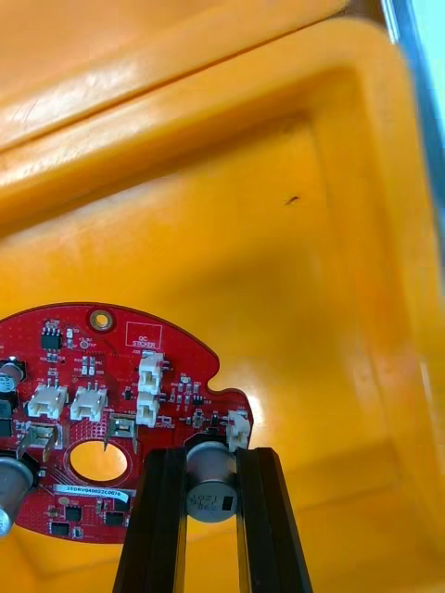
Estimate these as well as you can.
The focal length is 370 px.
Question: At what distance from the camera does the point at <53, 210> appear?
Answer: The camera is 20.5 cm from the point at <53, 210>.

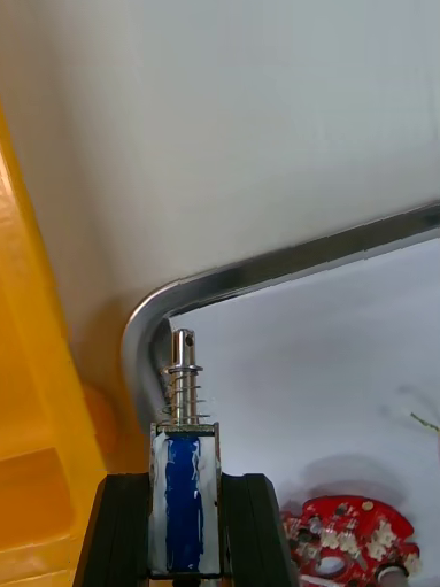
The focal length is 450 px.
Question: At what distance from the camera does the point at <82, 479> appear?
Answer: The camera is 17.7 cm from the point at <82, 479>.

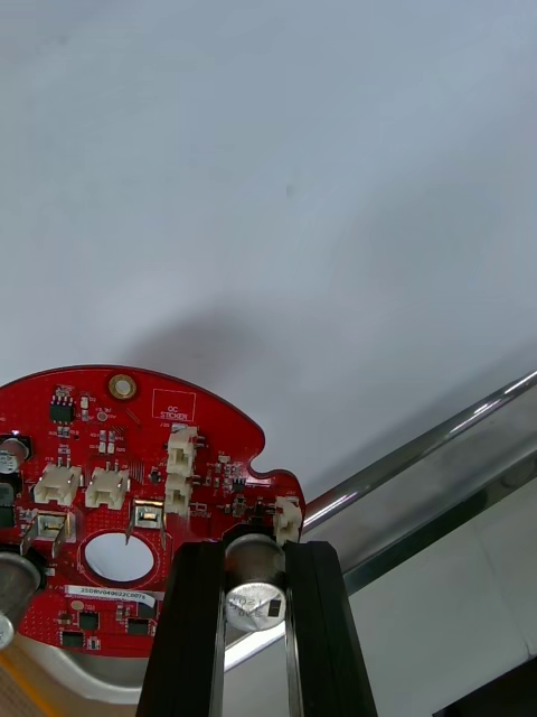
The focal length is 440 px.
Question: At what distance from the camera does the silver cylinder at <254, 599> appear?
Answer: The camera is 9.3 cm from the silver cylinder at <254, 599>.

